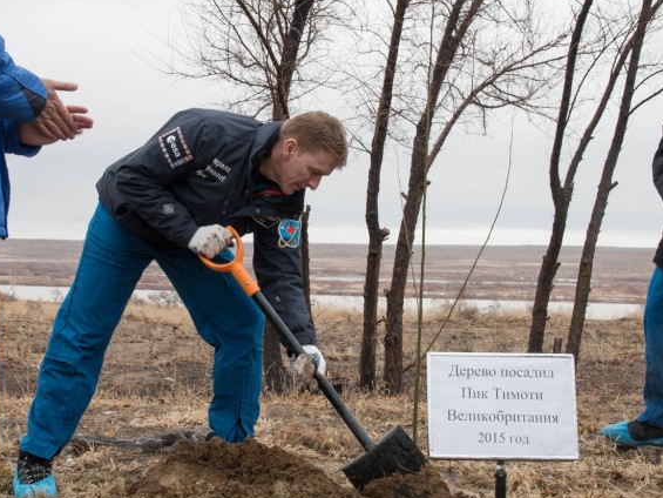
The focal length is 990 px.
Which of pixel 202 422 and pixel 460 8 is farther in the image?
pixel 460 8

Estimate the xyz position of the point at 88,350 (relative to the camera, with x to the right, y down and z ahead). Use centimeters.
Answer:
(-103, 43, 421)

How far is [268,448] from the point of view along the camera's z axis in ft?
14.5

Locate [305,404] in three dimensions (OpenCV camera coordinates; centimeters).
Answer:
(-19, 113, 718)

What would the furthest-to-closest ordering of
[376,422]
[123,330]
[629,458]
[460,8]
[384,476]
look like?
[123,330] > [460,8] > [376,422] > [629,458] > [384,476]

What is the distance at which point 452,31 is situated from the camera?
315 inches

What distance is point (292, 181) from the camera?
4335mm

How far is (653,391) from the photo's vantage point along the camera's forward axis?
5194mm

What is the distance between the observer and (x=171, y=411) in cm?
643

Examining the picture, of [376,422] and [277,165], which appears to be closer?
[277,165]

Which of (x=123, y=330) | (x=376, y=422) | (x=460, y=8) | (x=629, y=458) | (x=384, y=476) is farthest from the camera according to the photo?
(x=123, y=330)

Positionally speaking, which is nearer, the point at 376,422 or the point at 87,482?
the point at 87,482

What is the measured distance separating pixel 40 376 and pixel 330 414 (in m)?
2.76

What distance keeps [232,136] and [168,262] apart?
64 cm

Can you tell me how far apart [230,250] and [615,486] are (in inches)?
82.8

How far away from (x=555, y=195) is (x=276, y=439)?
4.10 m

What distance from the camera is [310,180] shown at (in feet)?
14.1

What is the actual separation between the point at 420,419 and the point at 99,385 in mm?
3936

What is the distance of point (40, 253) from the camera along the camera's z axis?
59.4 m

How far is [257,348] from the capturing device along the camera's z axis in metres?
4.59

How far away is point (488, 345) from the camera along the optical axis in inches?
506

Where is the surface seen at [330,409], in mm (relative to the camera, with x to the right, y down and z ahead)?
(-8, 1117, 6880)

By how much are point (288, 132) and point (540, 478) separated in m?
2.03
